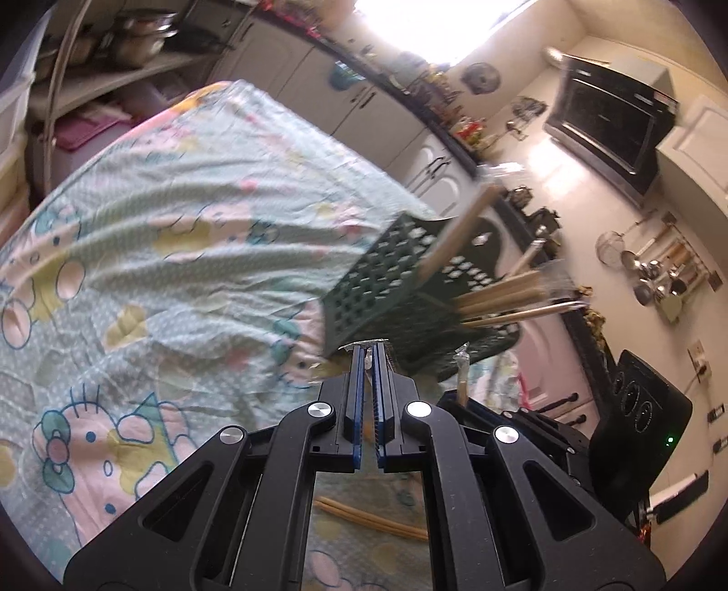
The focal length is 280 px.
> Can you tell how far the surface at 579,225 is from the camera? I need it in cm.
I'd estimate 106.0 centimeters.
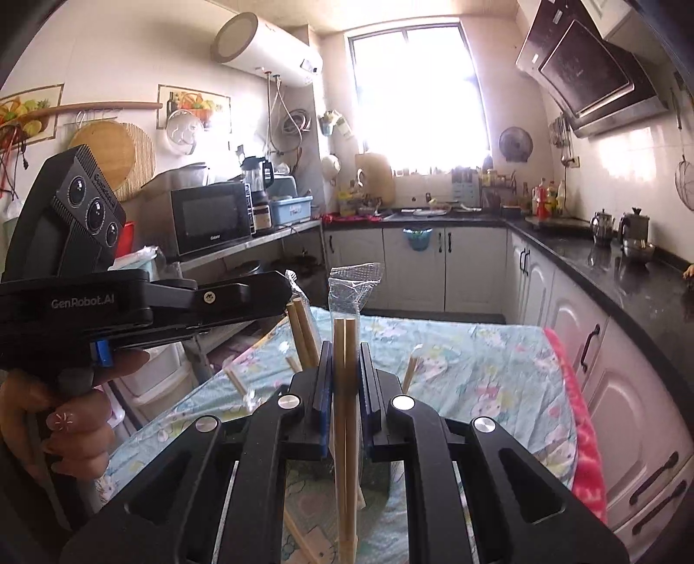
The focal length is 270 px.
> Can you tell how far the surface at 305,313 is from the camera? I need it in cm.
I'd estimate 12.7 centimeters.
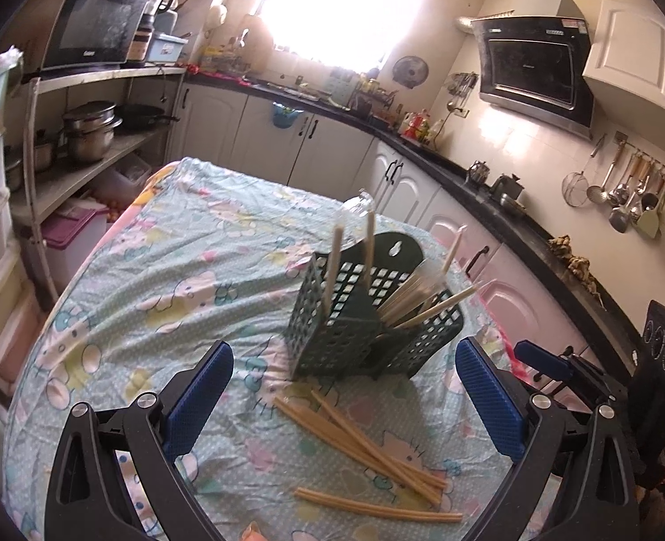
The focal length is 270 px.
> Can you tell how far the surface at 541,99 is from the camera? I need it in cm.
I'd estimate 87.7 centimeters.
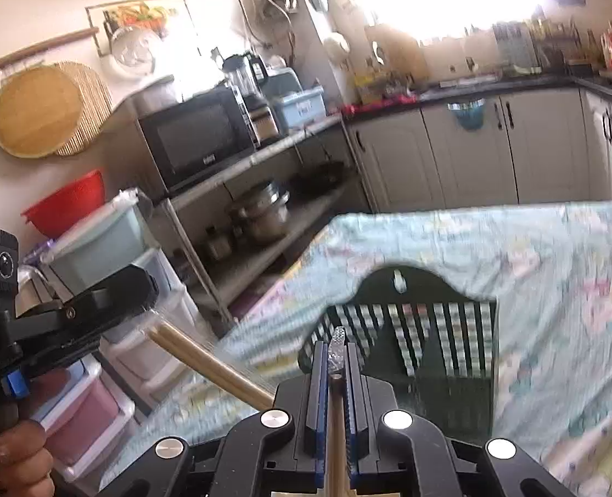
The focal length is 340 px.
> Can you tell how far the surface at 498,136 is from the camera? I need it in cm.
I'd estimate 137.5 centimeters.
